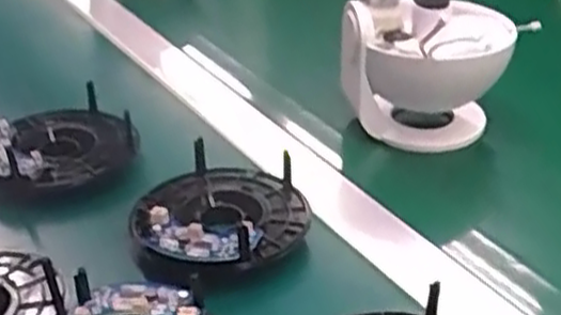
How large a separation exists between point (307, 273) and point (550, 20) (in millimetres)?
772

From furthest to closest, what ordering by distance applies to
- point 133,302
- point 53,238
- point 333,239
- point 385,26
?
point 385,26, point 53,238, point 333,239, point 133,302

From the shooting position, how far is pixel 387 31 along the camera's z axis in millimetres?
584

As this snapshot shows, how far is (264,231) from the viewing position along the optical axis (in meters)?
0.456

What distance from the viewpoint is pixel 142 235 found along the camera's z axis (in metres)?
0.453

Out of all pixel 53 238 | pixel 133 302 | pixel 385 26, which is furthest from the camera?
pixel 385 26

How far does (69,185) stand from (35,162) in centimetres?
2.6

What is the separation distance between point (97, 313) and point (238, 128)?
2.562 ft

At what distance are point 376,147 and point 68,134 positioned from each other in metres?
0.216

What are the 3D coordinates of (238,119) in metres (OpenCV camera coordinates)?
(-0.058, -0.054, 1.137)

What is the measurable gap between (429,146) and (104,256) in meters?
0.244

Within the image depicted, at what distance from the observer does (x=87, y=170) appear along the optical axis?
1.706 ft

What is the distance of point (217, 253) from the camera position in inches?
17.02

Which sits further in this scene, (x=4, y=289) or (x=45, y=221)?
(x=45, y=221)

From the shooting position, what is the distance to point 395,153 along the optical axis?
59.4cm

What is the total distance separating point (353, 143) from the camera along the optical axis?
0.605 m

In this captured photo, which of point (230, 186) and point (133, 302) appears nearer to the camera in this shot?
point (133, 302)

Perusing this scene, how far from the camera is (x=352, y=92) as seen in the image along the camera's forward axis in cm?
59.5

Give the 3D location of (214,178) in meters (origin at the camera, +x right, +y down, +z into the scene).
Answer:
(-0.041, 0.013, 0.511)

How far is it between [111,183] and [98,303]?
13.0 centimetres

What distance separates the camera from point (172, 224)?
1.462ft

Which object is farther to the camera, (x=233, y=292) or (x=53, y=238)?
(x=53, y=238)

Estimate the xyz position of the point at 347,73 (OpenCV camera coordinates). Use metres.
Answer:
(0.049, -0.061, 0.583)
